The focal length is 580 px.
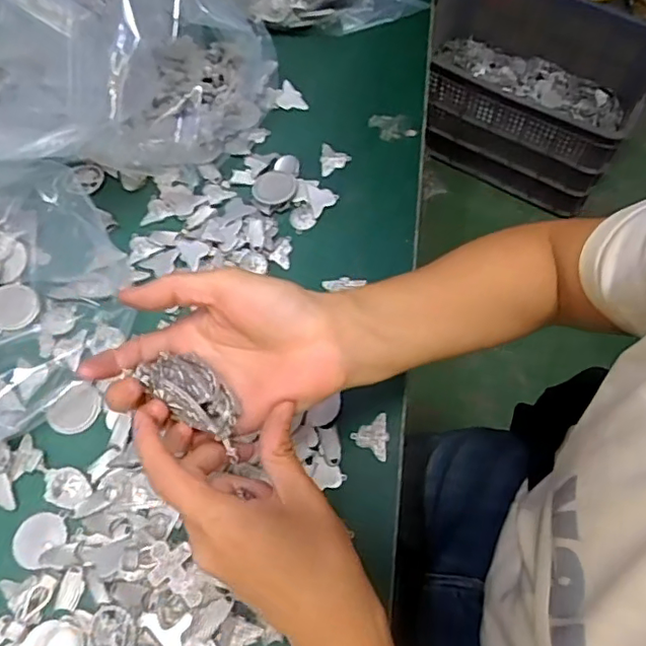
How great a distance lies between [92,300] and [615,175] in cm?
144.8

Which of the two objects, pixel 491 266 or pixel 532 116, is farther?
pixel 532 116

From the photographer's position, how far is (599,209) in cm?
144.7

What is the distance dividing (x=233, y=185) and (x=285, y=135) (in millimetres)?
72

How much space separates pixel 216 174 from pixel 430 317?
0.972 ft

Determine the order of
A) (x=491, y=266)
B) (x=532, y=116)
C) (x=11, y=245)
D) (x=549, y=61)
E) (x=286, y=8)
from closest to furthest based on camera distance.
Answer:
(x=491, y=266) → (x=11, y=245) → (x=286, y=8) → (x=532, y=116) → (x=549, y=61)

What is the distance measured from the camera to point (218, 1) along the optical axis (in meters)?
0.532

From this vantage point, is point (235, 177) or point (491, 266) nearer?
point (491, 266)

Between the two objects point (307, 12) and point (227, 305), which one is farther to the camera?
point (307, 12)

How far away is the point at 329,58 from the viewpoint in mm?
605

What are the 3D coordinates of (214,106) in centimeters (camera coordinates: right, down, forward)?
(-10.0, -20.2, 55.1)

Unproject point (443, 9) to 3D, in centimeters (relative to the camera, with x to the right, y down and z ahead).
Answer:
(28.4, -73.4, 133.4)

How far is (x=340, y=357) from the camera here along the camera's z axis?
30.5 centimetres

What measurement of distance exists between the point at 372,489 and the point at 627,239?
243 mm

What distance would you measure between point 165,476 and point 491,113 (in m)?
1.152

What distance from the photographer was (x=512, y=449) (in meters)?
0.563

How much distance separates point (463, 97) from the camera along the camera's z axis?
1.217 meters

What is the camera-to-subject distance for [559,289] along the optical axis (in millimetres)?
389

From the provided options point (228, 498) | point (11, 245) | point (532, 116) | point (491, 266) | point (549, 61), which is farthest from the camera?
point (549, 61)

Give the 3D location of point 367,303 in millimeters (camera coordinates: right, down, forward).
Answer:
(25, -11, 321)

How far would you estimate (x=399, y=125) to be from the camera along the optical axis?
55.6 centimetres

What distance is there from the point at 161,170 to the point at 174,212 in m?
0.043

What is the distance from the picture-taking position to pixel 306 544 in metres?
0.273
